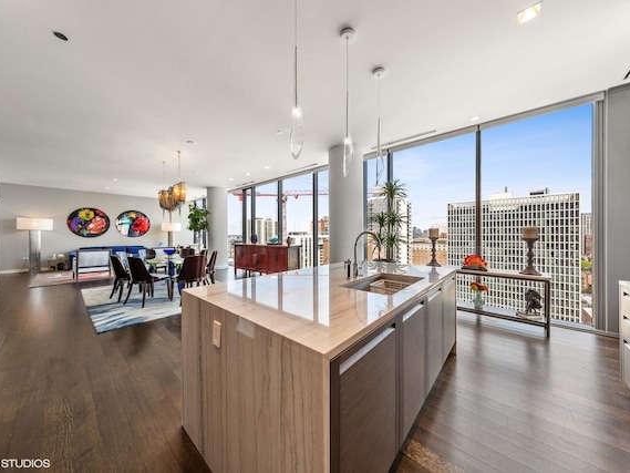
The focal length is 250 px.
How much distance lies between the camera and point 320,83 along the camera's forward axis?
2.69 m

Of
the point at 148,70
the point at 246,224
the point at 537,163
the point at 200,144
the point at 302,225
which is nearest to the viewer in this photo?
the point at 148,70

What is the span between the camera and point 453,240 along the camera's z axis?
419 cm

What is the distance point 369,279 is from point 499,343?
1.87 metres

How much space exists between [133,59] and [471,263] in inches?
176

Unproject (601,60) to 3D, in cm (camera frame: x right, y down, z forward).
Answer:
(269, -165, 238)

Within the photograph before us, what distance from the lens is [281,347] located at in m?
0.91

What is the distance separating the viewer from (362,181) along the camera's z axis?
4.78 meters

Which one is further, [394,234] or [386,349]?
[394,234]

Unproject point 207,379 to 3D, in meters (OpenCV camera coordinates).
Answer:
(-0.56, 0.74, 1.30)

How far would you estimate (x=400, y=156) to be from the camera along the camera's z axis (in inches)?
189

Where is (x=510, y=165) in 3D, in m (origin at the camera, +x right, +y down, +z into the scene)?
(2.82, -1.02, 3.64)

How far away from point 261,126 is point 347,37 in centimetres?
207

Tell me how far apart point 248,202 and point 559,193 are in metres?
7.88

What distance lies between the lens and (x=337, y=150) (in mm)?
4561

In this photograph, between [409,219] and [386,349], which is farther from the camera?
[409,219]

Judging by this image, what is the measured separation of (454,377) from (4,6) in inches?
173

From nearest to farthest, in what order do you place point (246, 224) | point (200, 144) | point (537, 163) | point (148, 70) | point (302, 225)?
point (148, 70), point (537, 163), point (200, 144), point (302, 225), point (246, 224)

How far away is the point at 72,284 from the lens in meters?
6.08

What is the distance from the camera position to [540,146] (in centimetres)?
347

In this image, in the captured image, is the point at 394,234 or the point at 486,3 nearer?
the point at 486,3

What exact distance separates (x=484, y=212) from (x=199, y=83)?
419cm

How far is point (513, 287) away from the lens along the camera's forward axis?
347 cm
